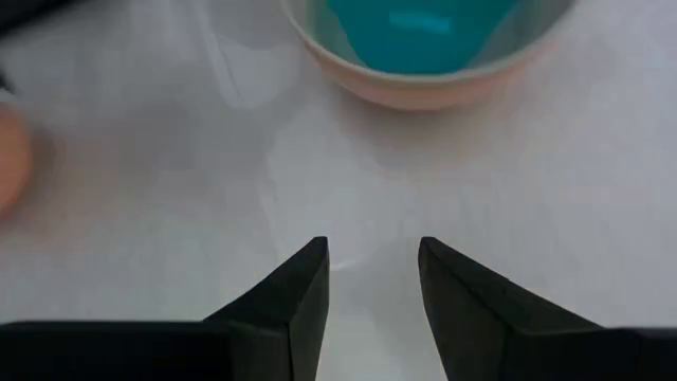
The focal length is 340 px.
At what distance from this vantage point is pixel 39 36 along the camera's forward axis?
0.31 metres

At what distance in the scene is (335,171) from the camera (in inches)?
9.74

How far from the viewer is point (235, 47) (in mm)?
277

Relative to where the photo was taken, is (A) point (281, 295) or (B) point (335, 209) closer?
(A) point (281, 295)

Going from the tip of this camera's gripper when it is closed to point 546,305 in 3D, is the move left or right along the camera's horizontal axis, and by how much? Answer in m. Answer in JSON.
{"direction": "right", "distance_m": 0.029}

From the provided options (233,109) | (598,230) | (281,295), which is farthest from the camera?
(233,109)

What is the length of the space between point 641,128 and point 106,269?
1.284 feet

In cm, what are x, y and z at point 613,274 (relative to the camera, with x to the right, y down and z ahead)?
(16.8, 5.1, 21.0)

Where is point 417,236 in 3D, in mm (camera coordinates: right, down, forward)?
(52, 30, 231)

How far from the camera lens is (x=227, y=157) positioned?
10.34 inches

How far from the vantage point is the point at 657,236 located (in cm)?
20.9

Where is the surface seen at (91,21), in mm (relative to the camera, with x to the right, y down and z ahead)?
(-223, -153, 306)

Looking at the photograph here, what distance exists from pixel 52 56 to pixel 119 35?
0.221ft

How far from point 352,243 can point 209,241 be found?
10.6cm

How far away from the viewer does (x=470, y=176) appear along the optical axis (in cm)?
23.2

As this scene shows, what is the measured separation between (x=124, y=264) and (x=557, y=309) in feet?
0.95

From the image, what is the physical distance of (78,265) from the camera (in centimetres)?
26.8

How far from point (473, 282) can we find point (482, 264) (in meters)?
0.16

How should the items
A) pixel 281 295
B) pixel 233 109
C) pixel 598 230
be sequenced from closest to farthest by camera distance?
pixel 281 295 → pixel 598 230 → pixel 233 109

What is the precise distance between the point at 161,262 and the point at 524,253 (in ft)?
0.84

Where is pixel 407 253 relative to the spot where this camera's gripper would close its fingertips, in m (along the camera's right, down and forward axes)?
(0.035, 0.023, 0.121)

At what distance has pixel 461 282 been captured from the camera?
0.07 m

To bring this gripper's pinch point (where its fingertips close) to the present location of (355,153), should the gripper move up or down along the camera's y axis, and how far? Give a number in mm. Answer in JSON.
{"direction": "up", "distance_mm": 46}

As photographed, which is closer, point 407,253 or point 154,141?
point 407,253

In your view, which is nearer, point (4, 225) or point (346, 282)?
point (346, 282)

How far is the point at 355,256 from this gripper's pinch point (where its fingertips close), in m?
0.13

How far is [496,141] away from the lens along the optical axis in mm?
233
